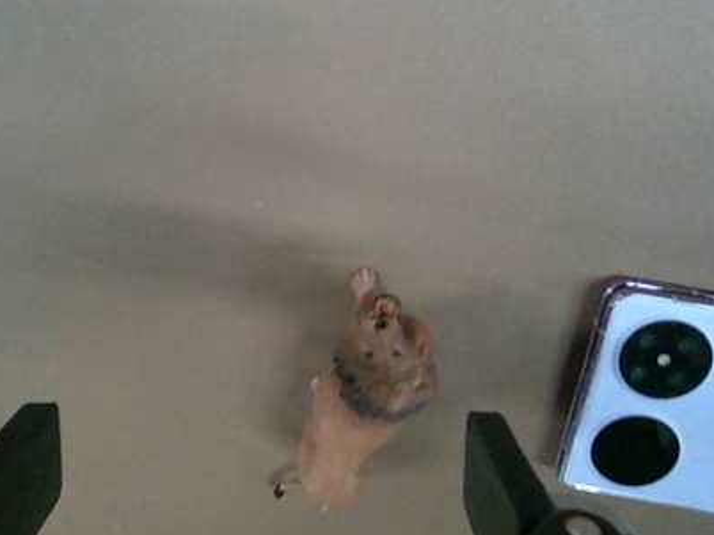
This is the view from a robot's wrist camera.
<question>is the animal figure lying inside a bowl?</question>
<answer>no, it's not</answer>
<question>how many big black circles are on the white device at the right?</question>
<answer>two</answer>
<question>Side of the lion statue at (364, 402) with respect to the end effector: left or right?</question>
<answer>Right</answer>
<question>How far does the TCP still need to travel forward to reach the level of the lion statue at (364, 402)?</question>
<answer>4.2 centimetres</answer>
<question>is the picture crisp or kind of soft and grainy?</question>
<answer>kind of soft and grainy</answer>
